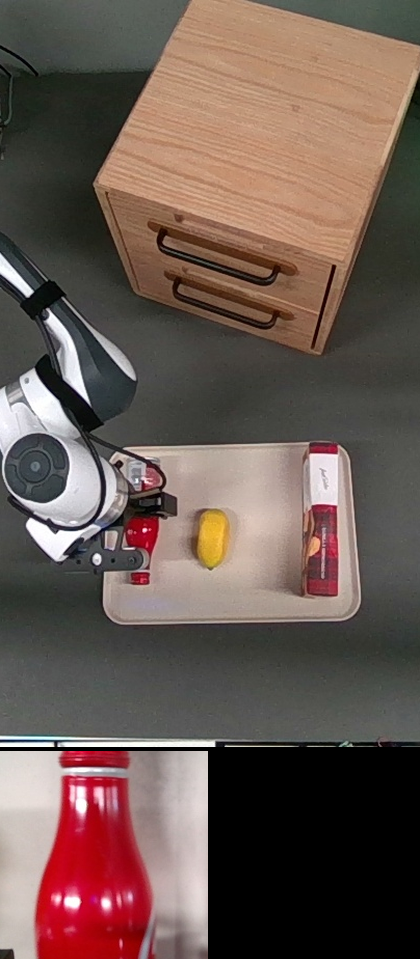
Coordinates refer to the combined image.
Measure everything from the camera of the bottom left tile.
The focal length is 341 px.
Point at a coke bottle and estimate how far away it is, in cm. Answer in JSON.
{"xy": [97, 909], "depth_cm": 12.7}
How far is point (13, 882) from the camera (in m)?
0.183
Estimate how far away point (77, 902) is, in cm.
12.7
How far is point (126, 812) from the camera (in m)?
0.137
